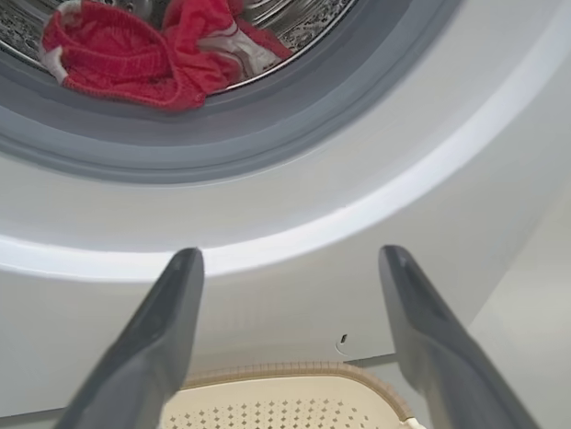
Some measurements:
quick q: the surface at (88, 116) under 5 inches from the cam? (Y/N)

N

The surface at (280, 382) is how far from the camera in inches? A rough figure will do.

roughly 14 inches

So how far is the surface at (88, 116) from the surface at (546, 309) in inches? A rough figure will do.

roughly 23 inches

the depth at the surface at (193, 409) in inches? A rough figure will do.

roughly 14 inches

What depth does the camera see the surface at (546, 309) at in inches? A rough figure will do.

roughly 23 inches

Could you check if the surface at (473, 167) is closer to the camera than 20 inches? (Y/N)

Y

When you look at this picture and think about how far things are from the camera, which would you say is nearer, the surface at (245, 349) or the surface at (3, 270)?

the surface at (3, 270)

